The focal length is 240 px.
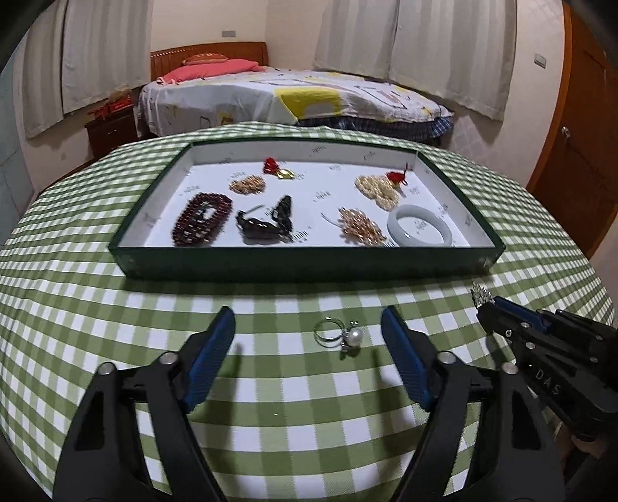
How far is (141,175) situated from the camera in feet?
0.888

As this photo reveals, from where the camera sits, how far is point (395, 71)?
1.299m

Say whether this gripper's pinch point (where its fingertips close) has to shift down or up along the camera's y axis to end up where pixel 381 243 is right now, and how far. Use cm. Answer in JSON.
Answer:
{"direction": "up", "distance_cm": 3.9}

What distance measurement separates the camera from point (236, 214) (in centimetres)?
21.1

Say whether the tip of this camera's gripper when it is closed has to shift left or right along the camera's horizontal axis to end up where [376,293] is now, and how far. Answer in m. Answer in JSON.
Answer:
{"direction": "right", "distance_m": 0.047}

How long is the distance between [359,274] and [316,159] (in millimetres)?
199

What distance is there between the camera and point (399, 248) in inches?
5.61

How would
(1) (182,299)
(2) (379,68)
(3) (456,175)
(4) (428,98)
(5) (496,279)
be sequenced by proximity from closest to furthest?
(1) (182,299)
(5) (496,279)
(3) (456,175)
(4) (428,98)
(2) (379,68)

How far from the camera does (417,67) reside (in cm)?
114.7

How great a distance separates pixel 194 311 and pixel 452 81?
1741 mm

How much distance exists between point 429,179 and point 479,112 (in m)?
1.434

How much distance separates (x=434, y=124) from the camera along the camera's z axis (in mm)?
1118

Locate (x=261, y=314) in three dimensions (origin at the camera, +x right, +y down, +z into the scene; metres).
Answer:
(-0.030, 0.041, 0.142)

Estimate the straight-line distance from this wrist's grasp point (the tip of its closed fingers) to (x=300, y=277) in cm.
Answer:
3.1

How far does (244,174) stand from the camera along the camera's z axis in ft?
0.881

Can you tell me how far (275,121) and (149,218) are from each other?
1.384 ft

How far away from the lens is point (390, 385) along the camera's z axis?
4.46 inches

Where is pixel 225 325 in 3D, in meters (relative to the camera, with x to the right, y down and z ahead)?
(-0.038, 0.034, 0.099)

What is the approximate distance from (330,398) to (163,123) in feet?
5.216

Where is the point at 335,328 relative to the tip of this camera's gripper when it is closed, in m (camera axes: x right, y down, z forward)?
(0.017, 0.014, 0.009)

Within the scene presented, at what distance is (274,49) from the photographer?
6.403 feet

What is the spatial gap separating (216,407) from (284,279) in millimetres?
93

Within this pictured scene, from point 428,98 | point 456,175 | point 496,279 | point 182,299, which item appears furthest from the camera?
point 428,98

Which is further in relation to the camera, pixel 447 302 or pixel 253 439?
pixel 447 302

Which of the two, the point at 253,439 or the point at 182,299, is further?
the point at 182,299

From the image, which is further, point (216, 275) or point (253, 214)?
point (253, 214)

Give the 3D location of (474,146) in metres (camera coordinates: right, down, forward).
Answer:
(1.135, -0.703, 1.236)
